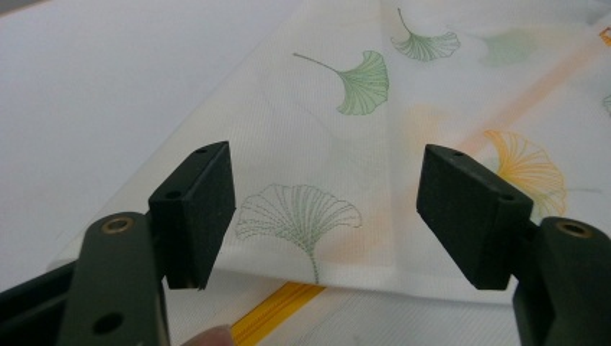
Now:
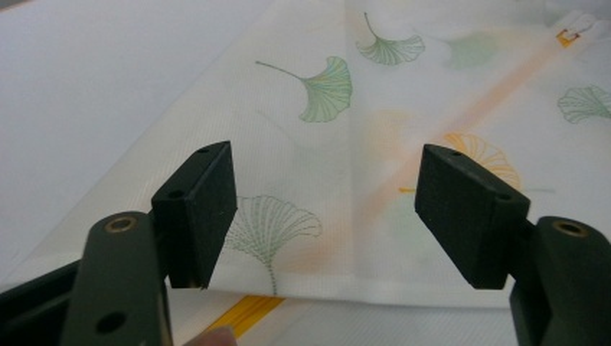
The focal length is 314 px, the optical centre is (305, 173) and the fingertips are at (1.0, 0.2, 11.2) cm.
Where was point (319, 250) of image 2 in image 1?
[359, 240]
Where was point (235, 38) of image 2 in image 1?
[271, 31]
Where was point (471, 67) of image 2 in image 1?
[509, 64]
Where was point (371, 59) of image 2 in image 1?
[405, 55]
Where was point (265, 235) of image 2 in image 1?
[306, 224]
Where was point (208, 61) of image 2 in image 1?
[244, 53]
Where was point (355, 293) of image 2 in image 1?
[396, 285]
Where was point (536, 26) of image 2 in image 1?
[577, 24]
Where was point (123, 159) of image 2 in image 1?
[161, 148]
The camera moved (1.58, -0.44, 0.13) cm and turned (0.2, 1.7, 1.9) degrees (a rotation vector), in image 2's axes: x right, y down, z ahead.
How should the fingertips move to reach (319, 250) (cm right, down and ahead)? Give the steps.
Same point in image 1: (359, 240)
Lens distortion: small
With the camera's turn undone = (359, 240) rotated by (-0.2, -1.7, -1.9) degrees = (352, 239)
Parallax in x = 352 - 319 = 33 px
Pixels from centre = 352 - 305 = 47 px
Depth = (focal length * move right - pixels from centre * move ahead) / parallax = (314 * 1.58 - 47 * 0.13) / 33 = (496.12 - 6.11) / 33 = 490.01 / 33 = 14.8 cm
Right of the camera = (x - centre x) * depth / focal length = (319 - 305) * 14.8 / 314 = 0.7 cm
Down from the camera = (y - centre y) * depth / focal length = (250 - 173) * 14.8 / 314 = 3.6 cm
Offset = (right, down, depth) - fingertips = (0.7, 3.6, 14.8) - (1.0, 0.2, 11.2) = (-0.3, 3.4, 3.6) cm
Between the fingers? no
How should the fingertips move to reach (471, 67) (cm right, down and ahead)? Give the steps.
Same point in image 1: (509, 64)
Lens distortion: small
With the camera's turn undone = (509, 64) rotated by (-0.2, -1.7, -1.9) degrees = (492, 61)
Parallax in x = 492 - 471 = 21 px
Pixels from centre = 492 - 305 = 187 px
Depth = (focal length * move right - pixels from centre * move ahead) / parallax = (314 * 1.58 - 187 * 0.13) / 21 = (496.12 - 24.31) / 21 = 471.81 / 21 = 22.5 cm
Right of the camera = (x - centre x) * depth / focal length = (471 - 305) * 22.5 / 314 = 11.9 cm
Down from the camera = (y - centre y) * depth / focal length = (67 - 173) * 22.5 / 314 = -7.6 cm
Offset = (right, down, depth) - fingertips = (11.9, -7.6, 22.5) - (1.0, 0.2, 11.2) = (10.9, -7.8, 11.3) cm
Between the fingers? no
